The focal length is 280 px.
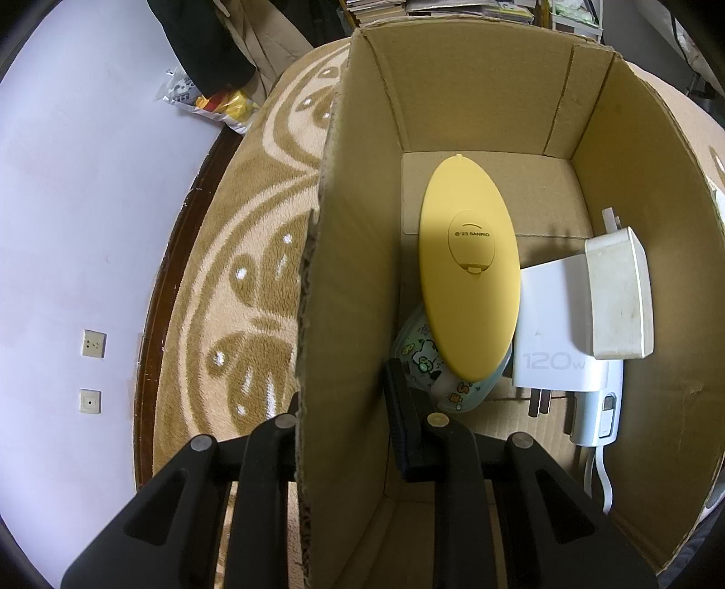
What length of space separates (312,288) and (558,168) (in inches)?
7.88

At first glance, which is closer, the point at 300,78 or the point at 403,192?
the point at 403,192

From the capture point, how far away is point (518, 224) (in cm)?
15.1

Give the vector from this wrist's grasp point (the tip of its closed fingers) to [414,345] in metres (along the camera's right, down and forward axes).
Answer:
(0.028, -0.011, 0.003)

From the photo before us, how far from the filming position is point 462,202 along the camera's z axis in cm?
14.4

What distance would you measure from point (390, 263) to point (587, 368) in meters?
0.107

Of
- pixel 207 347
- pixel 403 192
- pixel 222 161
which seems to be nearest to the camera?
pixel 403 192

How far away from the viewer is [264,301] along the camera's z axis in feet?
0.698

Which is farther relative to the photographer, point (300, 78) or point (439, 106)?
point (300, 78)

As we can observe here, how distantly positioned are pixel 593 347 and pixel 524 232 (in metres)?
0.089

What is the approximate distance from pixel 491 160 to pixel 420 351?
141mm

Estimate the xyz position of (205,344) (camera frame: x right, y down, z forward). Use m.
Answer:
(-0.139, 0.044, 0.224)

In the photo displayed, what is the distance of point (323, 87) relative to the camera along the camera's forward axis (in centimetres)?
27.0

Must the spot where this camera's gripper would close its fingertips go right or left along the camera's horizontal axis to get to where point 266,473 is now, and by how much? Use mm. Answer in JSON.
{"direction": "left", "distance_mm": 22}

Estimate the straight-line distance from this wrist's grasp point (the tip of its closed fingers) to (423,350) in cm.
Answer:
3.2

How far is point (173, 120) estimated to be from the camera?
2.271 feet

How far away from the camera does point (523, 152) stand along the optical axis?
0.515ft

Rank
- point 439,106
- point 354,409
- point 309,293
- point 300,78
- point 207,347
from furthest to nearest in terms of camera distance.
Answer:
1. point 300,78
2. point 207,347
3. point 439,106
4. point 354,409
5. point 309,293

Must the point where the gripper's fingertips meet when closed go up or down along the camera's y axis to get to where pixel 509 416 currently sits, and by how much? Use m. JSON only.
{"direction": "down", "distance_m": 0.032}

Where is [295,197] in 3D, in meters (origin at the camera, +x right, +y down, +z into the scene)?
(-0.056, -0.086, 0.230)

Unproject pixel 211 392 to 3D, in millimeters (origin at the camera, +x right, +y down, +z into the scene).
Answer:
(-129, 84, 210)

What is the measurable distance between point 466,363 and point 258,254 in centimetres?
18.6

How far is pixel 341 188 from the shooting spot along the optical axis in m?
0.076

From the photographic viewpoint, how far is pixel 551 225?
14.4 cm

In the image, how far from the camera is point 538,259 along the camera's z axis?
0.144m

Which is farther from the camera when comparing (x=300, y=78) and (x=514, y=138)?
(x=300, y=78)

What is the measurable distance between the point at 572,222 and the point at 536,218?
2.8 centimetres
